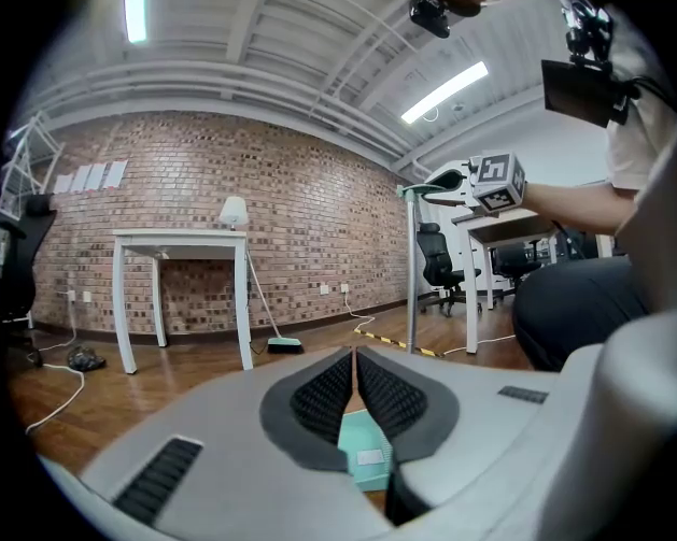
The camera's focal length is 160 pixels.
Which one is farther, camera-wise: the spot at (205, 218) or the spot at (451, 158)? the spot at (451, 158)
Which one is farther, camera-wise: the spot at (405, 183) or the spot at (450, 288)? the spot at (405, 183)
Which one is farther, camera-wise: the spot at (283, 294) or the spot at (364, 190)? the spot at (364, 190)
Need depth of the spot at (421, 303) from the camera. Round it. 2.2 metres
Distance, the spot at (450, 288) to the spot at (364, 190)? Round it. 1.7 metres
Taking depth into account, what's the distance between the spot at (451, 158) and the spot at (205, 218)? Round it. 3.7 metres
